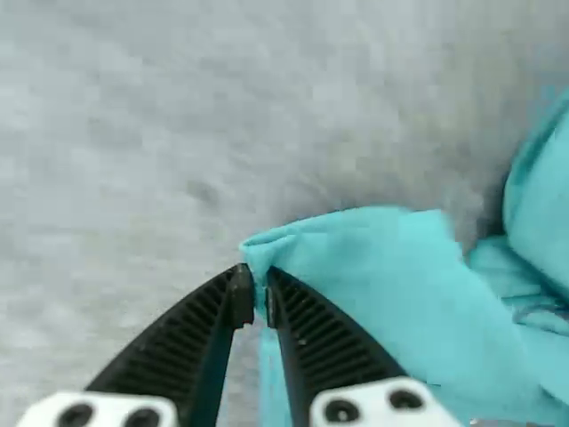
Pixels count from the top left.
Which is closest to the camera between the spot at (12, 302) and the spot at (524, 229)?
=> The spot at (524, 229)
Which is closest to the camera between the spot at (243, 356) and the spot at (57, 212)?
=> The spot at (57, 212)
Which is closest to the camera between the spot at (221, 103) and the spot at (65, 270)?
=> The spot at (221, 103)
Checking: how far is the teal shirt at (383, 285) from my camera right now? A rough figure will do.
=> ~148 millimeters
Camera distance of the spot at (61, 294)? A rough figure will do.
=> ~159 millimeters
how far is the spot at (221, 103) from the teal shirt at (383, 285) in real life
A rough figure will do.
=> ~85 millimeters
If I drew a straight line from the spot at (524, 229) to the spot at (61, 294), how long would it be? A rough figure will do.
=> ~171 millimeters
